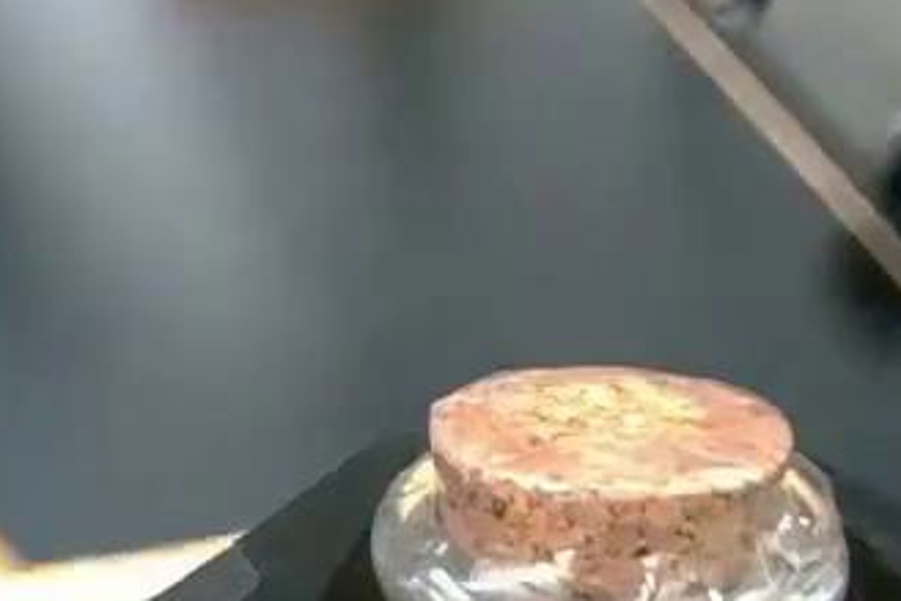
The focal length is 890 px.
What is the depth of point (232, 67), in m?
0.340
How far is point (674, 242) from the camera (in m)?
0.316
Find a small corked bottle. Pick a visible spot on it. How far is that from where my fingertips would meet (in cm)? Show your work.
Where the fingertips would meet: pixel (582, 471), depth ≈ 11.0 cm
Small corked bottle: pixel (611, 541), depth ≈ 6.3 cm
Ahead = object depth - fingertip depth = 6.3 - 11.0 = -4.7 cm
Right of the fingertips ≈ -0.2 cm
Down from the fingertips ≈ -0.3 cm
Straight-line distance = √(ahead² + right² + down²) = √((-4.7)² + (-0.2)² + (-0.3)²) = 4.7 cm
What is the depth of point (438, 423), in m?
0.076
